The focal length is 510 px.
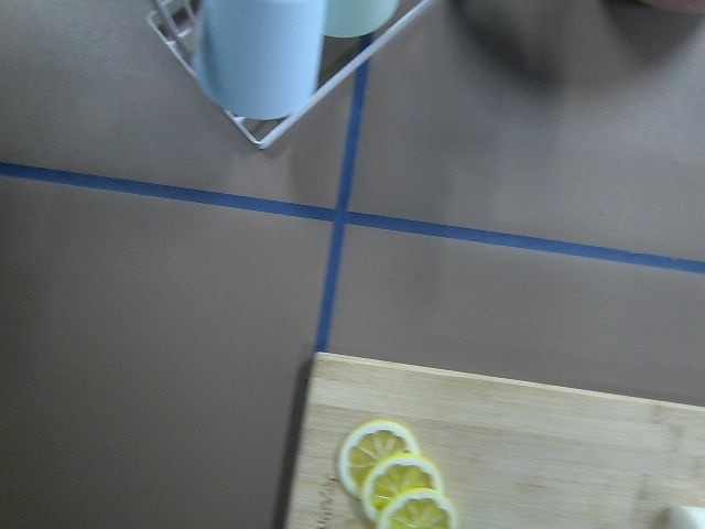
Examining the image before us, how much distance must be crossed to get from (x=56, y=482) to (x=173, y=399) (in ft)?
0.339

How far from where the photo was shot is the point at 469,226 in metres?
0.402

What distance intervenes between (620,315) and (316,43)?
0.305 meters

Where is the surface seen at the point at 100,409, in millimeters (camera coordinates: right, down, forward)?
(-188, 106, 381)

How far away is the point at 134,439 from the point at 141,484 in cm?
3.3

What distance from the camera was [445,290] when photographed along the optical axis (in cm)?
39.8

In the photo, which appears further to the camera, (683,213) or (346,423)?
(683,213)

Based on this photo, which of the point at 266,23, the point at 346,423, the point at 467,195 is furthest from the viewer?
the point at 467,195

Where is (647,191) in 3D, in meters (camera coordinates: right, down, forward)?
(0.235, -0.061, 0.409)

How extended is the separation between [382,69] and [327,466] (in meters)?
0.306

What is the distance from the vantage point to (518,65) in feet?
1.348

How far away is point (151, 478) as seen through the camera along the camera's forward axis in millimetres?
379

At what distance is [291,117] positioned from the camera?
39.6 centimetres

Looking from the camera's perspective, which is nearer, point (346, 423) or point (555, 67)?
point (346, 423)

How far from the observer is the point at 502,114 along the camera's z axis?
40.8cm

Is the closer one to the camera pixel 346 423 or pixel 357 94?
pixel 346 423

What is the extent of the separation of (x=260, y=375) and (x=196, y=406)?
5.2 centimetres

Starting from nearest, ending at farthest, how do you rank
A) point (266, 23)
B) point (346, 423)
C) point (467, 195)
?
point (266, 23) < point (346, 423) < point (467, 195)

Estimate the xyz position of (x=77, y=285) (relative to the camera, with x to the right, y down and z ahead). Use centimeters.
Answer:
(-20.7, 1.4, 38.5)

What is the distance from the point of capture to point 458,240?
15.78 inches

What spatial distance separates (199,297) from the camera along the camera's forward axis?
15.31 inches

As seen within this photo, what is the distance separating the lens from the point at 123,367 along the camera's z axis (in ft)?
1.257

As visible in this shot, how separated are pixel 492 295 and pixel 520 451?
0.116 metres
